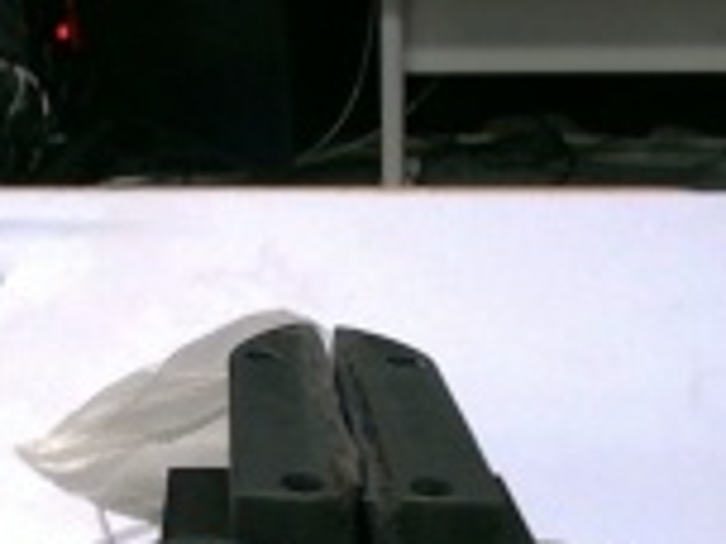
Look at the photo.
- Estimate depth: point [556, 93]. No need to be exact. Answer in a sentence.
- Relative to the camera, point [556, 93] sits at a depth of 229 centimetres.
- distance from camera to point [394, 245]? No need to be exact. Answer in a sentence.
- From the lens, point [394, 245] is about 46 centimetres away.
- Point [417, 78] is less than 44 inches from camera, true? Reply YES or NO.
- NO.
